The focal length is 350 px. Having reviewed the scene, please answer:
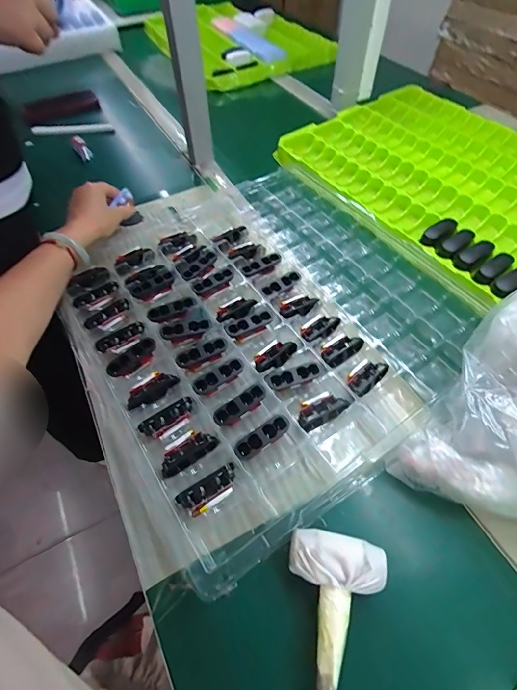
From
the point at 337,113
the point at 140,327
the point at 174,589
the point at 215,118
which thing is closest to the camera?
the point at 174,589

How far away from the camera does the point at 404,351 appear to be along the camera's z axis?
1.466ft

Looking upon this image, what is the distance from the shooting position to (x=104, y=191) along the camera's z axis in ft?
1.746

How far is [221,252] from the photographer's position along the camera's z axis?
1.695 feet

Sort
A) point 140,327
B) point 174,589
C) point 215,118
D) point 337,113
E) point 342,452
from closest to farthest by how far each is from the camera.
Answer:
point 174,589 < point 342,452 < point 140,327 < point 337,113 < point 215,118

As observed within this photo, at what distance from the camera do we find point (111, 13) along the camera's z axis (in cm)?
144.6

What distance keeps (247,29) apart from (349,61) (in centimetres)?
62.0

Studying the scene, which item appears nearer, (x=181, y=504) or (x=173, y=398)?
(x=181, y=504)

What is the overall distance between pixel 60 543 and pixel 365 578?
1039 mm

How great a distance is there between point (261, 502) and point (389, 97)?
2.886 ft

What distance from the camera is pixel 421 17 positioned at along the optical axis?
108.0 cm

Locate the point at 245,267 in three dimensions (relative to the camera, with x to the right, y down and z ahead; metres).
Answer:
(-0.018, -0.109, 0.497)

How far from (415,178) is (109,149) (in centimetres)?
63.6

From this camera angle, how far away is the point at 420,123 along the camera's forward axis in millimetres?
737

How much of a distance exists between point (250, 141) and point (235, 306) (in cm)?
85.7

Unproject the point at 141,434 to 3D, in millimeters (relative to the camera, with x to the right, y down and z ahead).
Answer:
(-124, 94, 370)

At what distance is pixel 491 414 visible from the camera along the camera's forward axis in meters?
0.292

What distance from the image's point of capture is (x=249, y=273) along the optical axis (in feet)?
1.605

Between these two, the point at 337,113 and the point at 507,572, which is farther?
the point at 337,113

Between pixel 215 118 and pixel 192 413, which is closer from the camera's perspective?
pixel 192 413

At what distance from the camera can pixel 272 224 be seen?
563mm

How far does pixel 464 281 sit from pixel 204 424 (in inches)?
15.74

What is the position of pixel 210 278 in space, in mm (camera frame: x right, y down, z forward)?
(-67, -93, 490)
